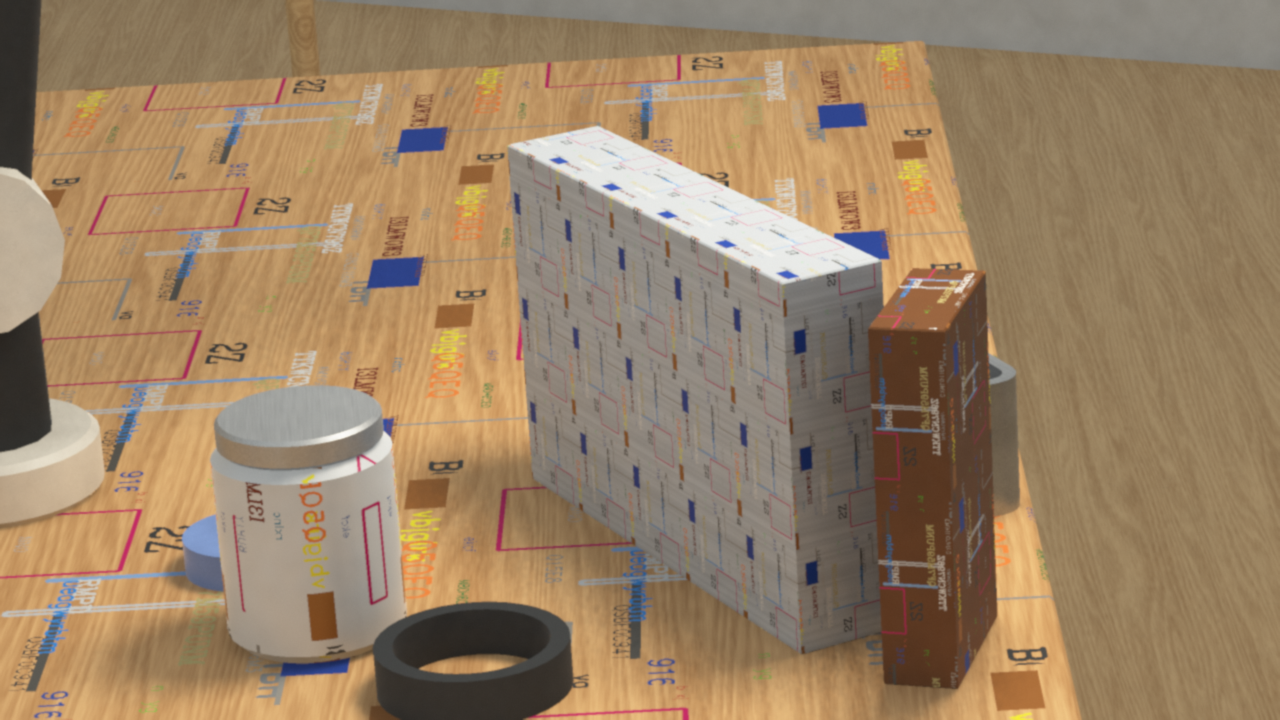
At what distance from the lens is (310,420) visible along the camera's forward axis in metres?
1.935

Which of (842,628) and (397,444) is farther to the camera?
(397,444)

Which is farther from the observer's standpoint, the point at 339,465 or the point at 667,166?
the point at 667,166

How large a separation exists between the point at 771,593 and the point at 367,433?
211mm

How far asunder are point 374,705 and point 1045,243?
10.185ft

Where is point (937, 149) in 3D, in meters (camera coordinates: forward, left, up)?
(2.697, -0.201, 0.143)

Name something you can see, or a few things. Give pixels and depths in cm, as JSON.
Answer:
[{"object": "box", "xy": [701, 380], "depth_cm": 195.4}]

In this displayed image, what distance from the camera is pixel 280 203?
267.4 cm

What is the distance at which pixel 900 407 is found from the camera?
183.2cm

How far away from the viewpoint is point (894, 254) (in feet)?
8.172

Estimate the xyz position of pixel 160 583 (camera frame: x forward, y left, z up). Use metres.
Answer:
(2.057, 0.248, -0.115)

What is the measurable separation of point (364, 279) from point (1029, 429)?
75.29 inches

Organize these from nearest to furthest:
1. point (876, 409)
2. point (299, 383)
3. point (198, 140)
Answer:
point (876, 409) < point (299, 383) < point (198, 140)

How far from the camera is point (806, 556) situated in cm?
190.7

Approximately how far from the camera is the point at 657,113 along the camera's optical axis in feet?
9.259

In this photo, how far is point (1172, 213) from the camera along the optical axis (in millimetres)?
5003

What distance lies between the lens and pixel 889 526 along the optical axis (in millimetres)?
1855

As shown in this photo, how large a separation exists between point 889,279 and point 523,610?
1.900 ft
